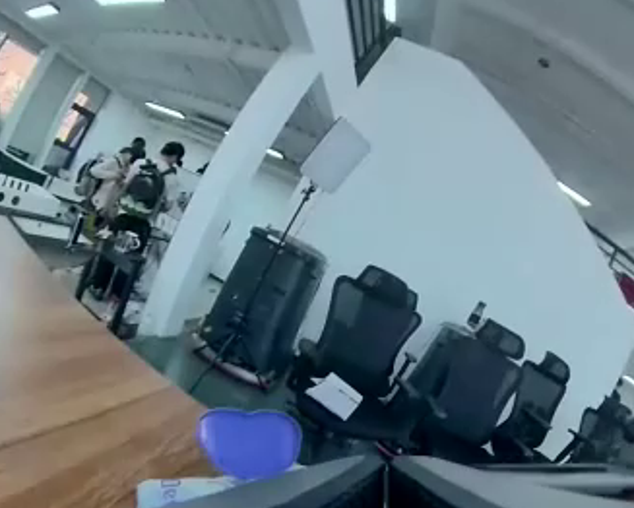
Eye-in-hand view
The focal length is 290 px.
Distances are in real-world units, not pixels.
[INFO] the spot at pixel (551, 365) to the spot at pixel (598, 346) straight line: 1.24 metres
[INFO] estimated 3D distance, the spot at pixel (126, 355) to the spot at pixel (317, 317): 2.14 metres
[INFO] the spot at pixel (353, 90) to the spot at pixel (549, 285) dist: 2.78 metres
